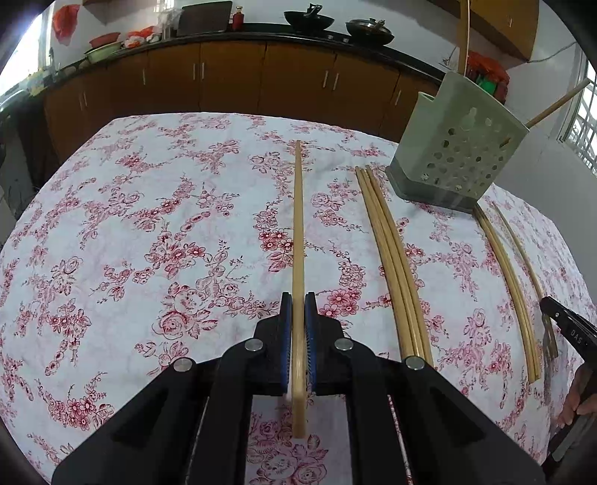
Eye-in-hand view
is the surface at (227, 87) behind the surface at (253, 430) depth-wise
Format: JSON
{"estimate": true}

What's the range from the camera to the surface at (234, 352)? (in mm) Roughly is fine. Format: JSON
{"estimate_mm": 69}

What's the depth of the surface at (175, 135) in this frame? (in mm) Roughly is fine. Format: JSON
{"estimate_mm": 237}

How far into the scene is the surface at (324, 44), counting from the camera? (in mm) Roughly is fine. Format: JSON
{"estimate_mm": 878}

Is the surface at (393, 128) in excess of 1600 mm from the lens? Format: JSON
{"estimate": false}

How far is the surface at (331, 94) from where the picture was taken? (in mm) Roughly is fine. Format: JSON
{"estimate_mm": 1110}

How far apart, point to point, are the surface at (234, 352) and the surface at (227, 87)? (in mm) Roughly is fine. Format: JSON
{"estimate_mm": 1422}

